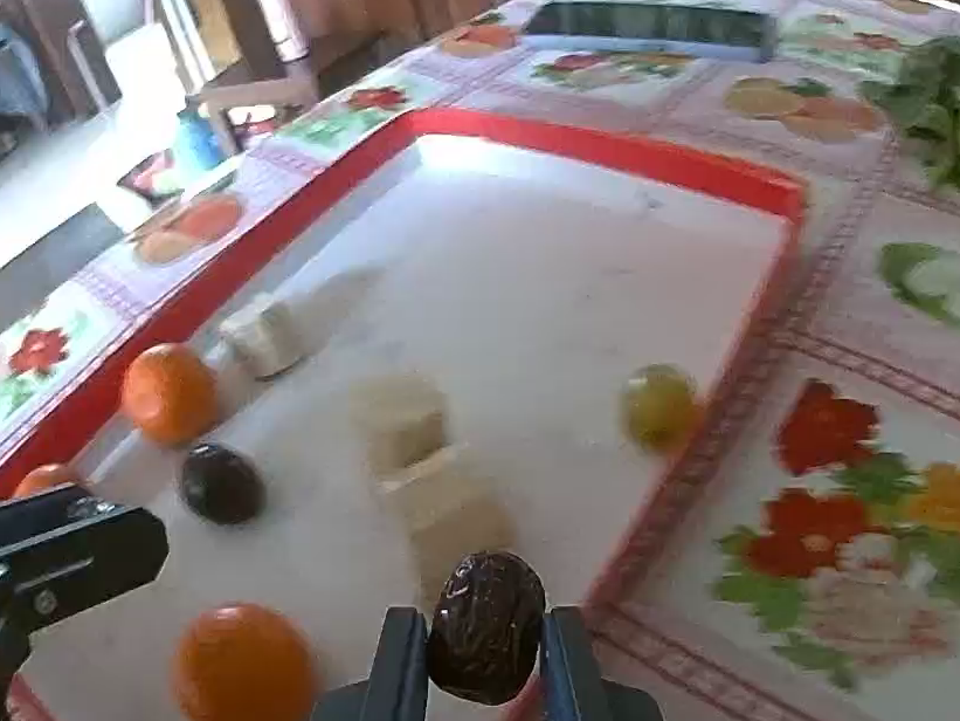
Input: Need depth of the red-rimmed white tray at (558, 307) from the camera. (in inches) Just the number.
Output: 10.1
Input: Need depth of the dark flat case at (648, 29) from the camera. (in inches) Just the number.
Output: 15.8
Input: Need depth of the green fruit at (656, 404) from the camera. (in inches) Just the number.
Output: 7.9
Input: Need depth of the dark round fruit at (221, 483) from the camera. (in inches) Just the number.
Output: 8.3
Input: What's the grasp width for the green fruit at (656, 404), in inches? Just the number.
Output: 0.9
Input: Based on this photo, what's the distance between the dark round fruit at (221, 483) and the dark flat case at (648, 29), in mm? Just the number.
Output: 389
